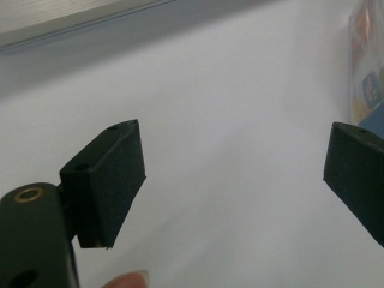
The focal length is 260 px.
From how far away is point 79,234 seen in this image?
0.080 metres

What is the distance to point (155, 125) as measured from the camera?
18.7 centimetres

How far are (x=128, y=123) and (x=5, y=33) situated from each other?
0.528 feet

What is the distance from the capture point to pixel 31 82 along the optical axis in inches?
7.68

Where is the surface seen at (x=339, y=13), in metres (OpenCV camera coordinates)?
(0.176, -0.156, 0.295)

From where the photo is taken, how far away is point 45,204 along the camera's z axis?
0.230 ft

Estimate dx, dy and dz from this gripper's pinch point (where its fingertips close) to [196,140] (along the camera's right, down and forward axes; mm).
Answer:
(-12, 2, 78)

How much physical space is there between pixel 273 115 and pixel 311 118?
3.4cm

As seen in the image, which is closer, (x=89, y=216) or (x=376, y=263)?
(x=89, y=216)

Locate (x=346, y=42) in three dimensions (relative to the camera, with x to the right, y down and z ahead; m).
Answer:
(0.168, -0.110, 0.267)

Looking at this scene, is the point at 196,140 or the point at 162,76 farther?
the point at 162,76

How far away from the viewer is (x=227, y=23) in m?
0.257

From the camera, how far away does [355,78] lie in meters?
0.220

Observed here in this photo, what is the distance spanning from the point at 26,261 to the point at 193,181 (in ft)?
0.391

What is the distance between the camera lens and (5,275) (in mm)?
52

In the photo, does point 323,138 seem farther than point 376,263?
Yes

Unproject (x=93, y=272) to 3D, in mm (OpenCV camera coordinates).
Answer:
(-50, 66, 138)

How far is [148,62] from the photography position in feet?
0.713

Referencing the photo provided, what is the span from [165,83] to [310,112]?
4.75 inches

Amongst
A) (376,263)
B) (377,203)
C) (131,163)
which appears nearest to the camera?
(377,203)

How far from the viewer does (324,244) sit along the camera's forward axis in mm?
155

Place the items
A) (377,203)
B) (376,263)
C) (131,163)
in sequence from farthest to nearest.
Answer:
(376,263) > (131,163) > (377,203)

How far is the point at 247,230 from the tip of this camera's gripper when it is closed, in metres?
0.077

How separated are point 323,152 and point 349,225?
5.5 centimetres

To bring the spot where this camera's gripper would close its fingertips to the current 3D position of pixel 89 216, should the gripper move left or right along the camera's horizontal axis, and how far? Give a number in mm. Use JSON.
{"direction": "left", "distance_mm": 44}

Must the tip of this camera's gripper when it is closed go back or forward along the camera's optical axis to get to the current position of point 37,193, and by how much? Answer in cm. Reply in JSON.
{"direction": "back", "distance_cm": 3.2}
